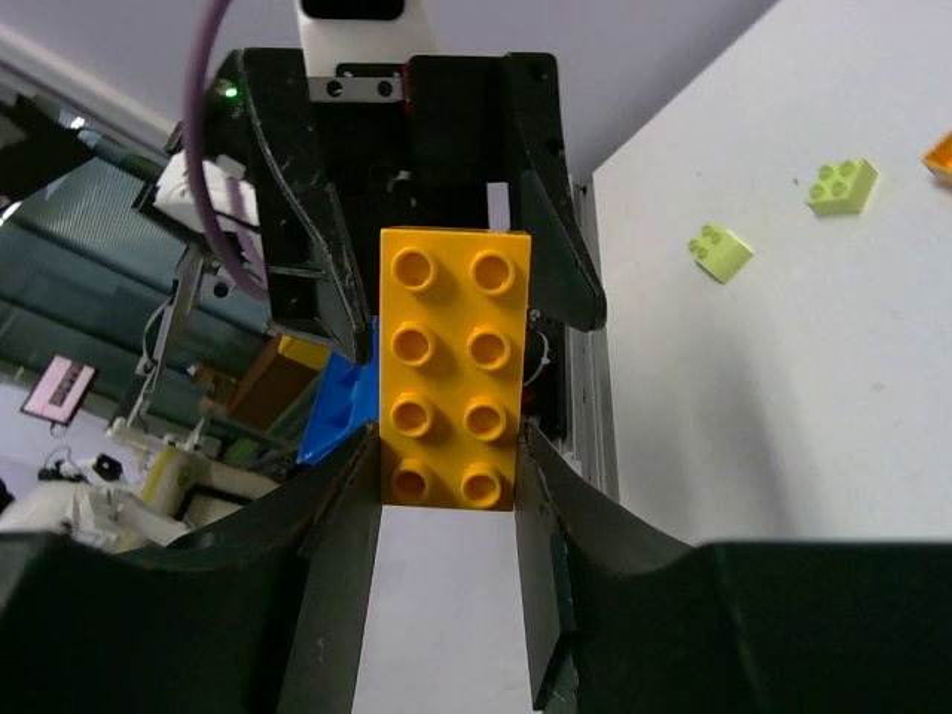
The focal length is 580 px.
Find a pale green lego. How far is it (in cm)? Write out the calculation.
Position in the image: (844, 185)
Opposite edges: (818, 177), (866, 199)
Size in pixels = sqrt((866 - 818)^2 + (199 - 177)^2) = 53 px
Physical size ≈ 3.6 cm
Distance from the camera = focal length * physical size / size in pixels = 580 * 3.6 / 53 = 39.4 cm
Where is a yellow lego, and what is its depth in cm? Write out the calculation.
Position in the image: (454, 286)
Opposite edges: (446, 506), (456, 231)
Size in pixels = sqrt((456 - 446)^2 + (506 - 231)^2) = 275 px
Physical size ≈ 6.2 cm
Distance from the camera = focal length * physical size / size in pixels = 580 * 6.2 / 275 = 13.1 cm
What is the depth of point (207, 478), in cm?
191.2
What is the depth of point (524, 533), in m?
0.12
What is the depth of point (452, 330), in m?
0.13
